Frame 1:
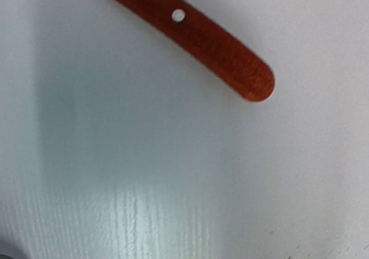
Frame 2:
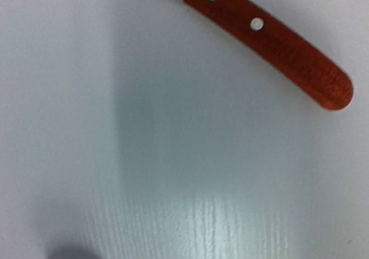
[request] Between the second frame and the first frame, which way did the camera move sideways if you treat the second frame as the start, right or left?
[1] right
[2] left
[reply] 1
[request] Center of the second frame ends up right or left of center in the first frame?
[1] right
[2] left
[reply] 2
